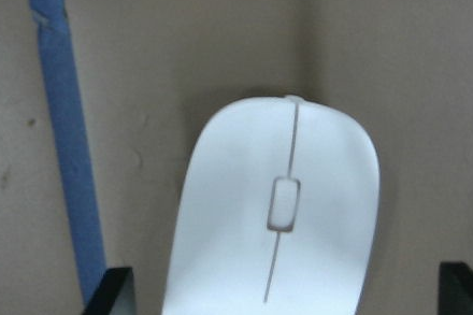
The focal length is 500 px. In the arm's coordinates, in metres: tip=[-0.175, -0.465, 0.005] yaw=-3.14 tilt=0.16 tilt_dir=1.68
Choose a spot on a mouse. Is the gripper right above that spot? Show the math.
Mouse: at (271, 235)
Where the gripper would land: (284, 279)
Gap right in the picture ≈ -0.004 m
Gap up in the picture ≈ 0.022 m
Picture right, in the arm's axes = (cos(yaw), sin(yaw)) = (cos(-3.14), sin(-3.14)) = (-1.000, -0.002)
Picture up, in the arm's axes = (-sin(yaw), cos(yaw)) = (0.002, -1.000)
Move = gap right × picture right + gap up × picture up = -0.004 × (-1.000, -0.002) + 0.022 × (0.002, -1.000) = (0.004, -0.022) m
Goal = tip + move = (-0.175, -0.465) + (0.004, -0.022) = (-0.171, -0.487) m
Distance to move = √(0.004² + (-0.022)²) = 0.022 m
Lined up (within 0.02 m)? 0.022 ≥ 0.02, so no
